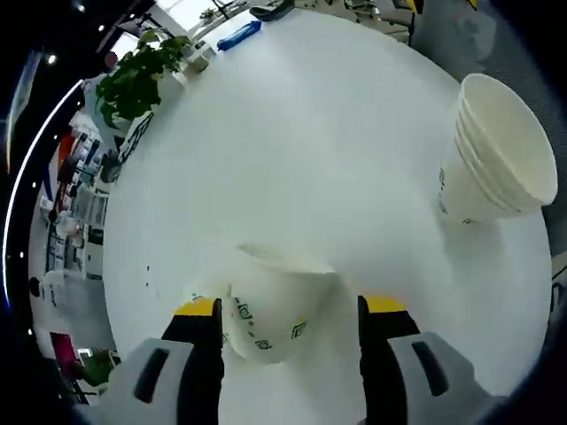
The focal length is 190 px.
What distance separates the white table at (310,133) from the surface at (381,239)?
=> Roughly 5.3 in in a straight line.
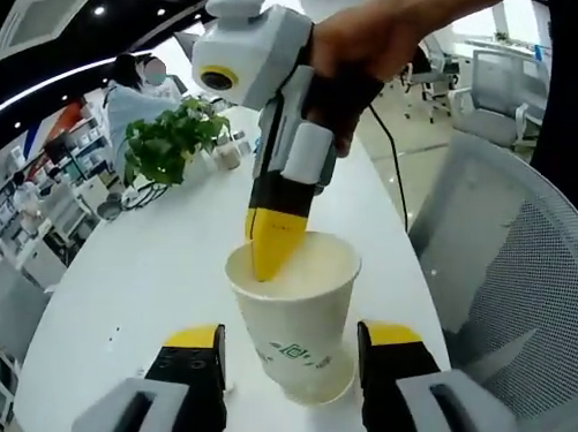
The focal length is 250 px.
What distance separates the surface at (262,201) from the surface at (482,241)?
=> Roughly 12.2 in in a straight line.
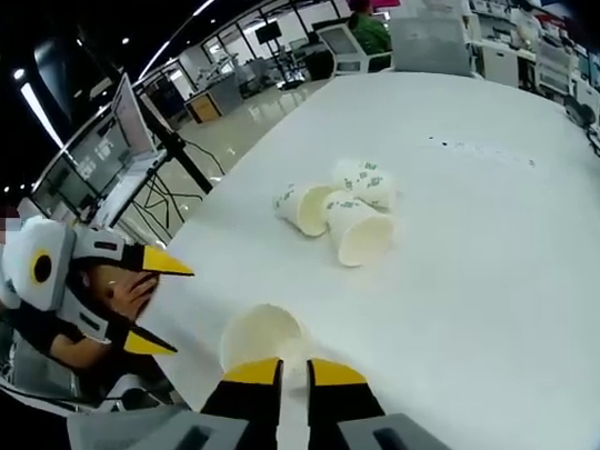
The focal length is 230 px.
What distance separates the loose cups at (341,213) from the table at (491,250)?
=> Roughly 8.3 in in a straight line.
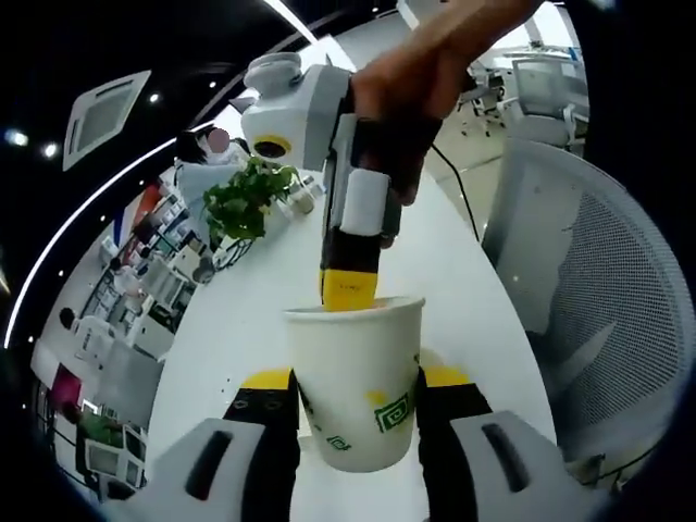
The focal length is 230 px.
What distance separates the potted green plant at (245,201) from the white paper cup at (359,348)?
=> Roughly 28.2 in in a straight line.
